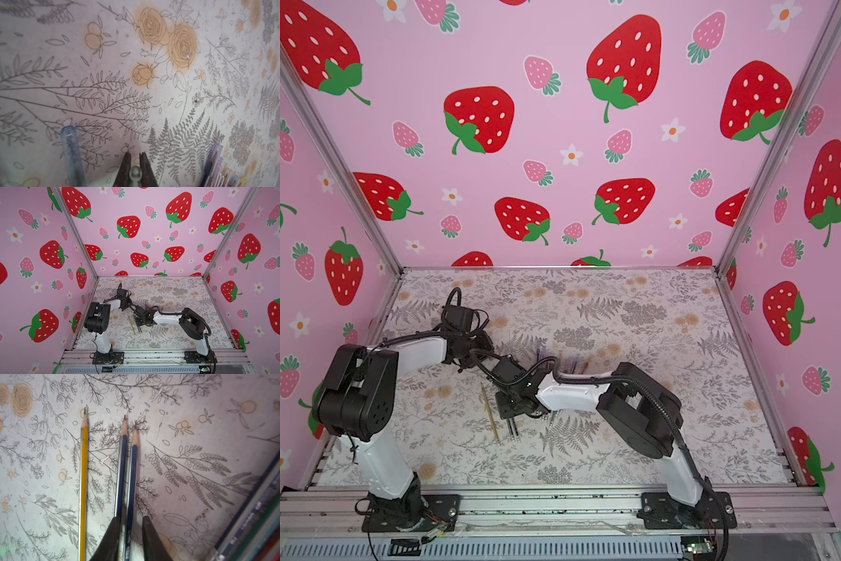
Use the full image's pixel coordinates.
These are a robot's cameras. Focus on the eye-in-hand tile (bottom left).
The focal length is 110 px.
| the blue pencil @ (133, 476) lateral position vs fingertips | Right by 2 millimeters |
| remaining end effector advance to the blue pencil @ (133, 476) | 19 millimeters |
